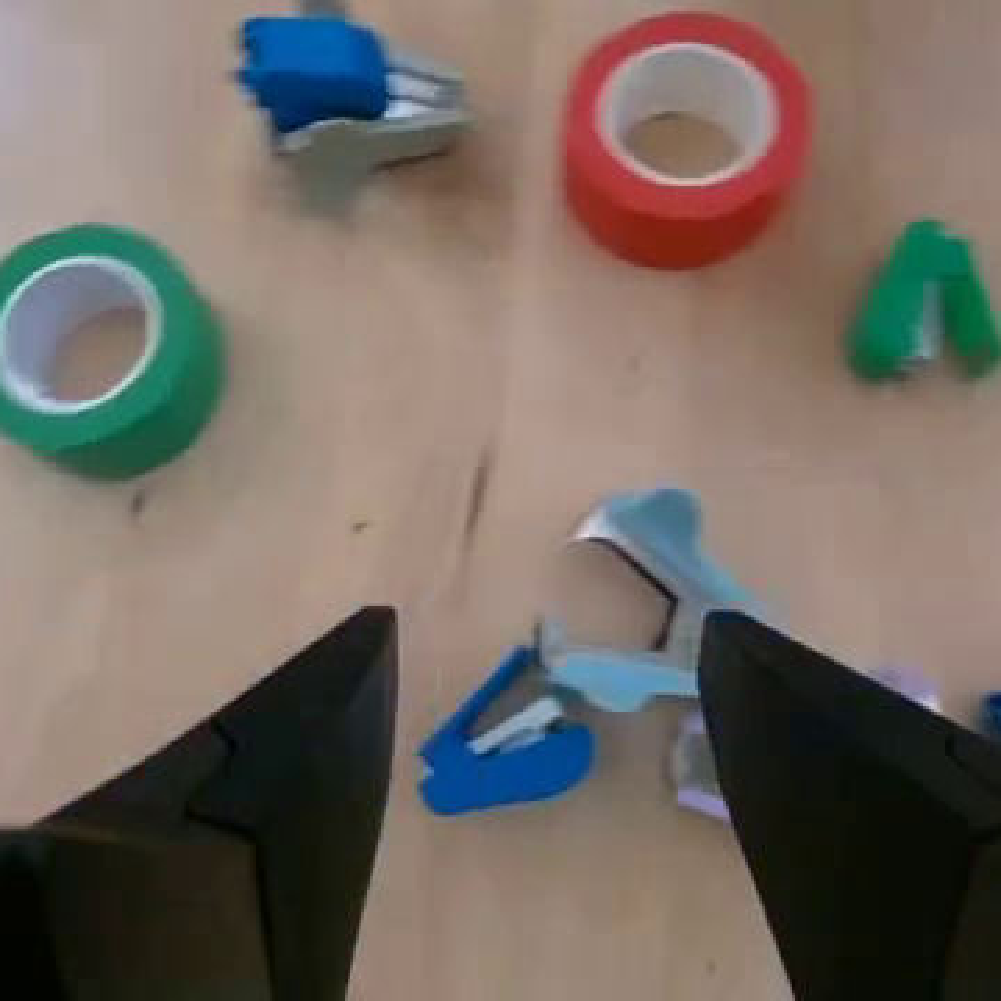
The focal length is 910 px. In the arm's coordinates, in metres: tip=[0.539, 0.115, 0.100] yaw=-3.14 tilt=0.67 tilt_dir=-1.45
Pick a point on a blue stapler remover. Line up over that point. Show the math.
Blue stapler remover: pixel (507, 738)
Going straight down, the gripper lands at: (564, 713)
Offset right in the picture ≈ -0.012 m
Offset up in the picture ≈ -0.005 m
Picture right, in the arm's axes = (cos(yaw), sin(yaw)) = (cos(-3.14), sin(-3.14)) = (-1.000, -0.002)
Picture up, in the arm's axes = (-sin(yaw), cos(yaw)) = (0.002, -1.000)
Move = offset right * picture right + offset up * picture up = -0.012 * (-1.000, -0.002) + (-0.005) * (0.002, -1.000) = (0.012, 0.005) m
Target = tip + move = (0.539, 0.115) + (0.012, 0.005) = (0.551, 0.120) m
Length of the move = sqrt(0.012^2 + 0.005^2) = 0.013 m
Already lined up (within 0.02 m)? 0.013 < 0.02, so yes
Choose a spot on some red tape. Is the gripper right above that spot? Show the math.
Red tape: pixel (685, 137)
Going straight down, the gripper lands at: (564, 713)
Offset right in the picture ≈ 0.038 m
Offset up in the picture ≈ 0.156 m
Picture right, in the arm's axes = (cos(yaw), sin(yaw)) = (cos(-3.14), sin(-3.14)) = (-1.000, -0.002)
Picture up, in the arm's axes = (-sin(yaw), cos(yaw)) = (0.002, -1.000)
Move = offset right * picture right + offset up * picture up = 0.038 * (-1.000, -0.002) + 0.156 * (0.002, -1.000) = (-0.038, -0.156) m
Target = tip + move = (0.539, 0.115) + (-0.038, -0.156) = (0.501, -0.041) m
Length of the move = sqrt((-0.038)^2 + (-0.156)^2) = 0.161 m
Lined up (within 0.02 m)? 0.161 >= 0.02, so no
